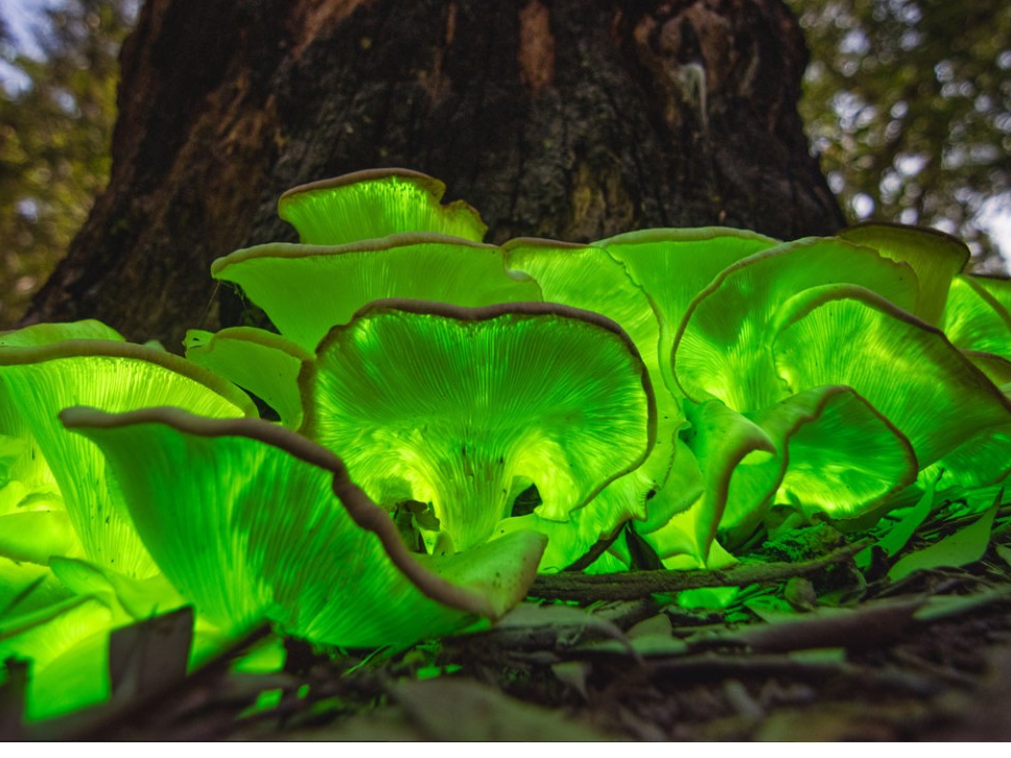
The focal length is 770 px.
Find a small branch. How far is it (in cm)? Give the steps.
Position in the image: (674, 578)
Edges: (528, 591), (870, 541)
Apparent size = √((870 - 528)² + (591 - 541)²) = 346 px
Real size ≈ 14.2 cm
Depth = focal length × real size / apparent size = 770 × 14.2 / 346 = 31.6 cm
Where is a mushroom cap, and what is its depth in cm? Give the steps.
Position in the image: (290, 535)
Edges: (62, 415), (494, 618)
Apparent size = √((494 - 62)² + (618 - 415)²) = 477 px
Real size ≈ 15.8 cm
Depth = focal length × real size / apparent size = 770 × 15.8 / 477 = 25.5 cm
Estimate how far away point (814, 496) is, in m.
0.380
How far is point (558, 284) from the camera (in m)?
0.375
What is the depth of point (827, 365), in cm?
35.5
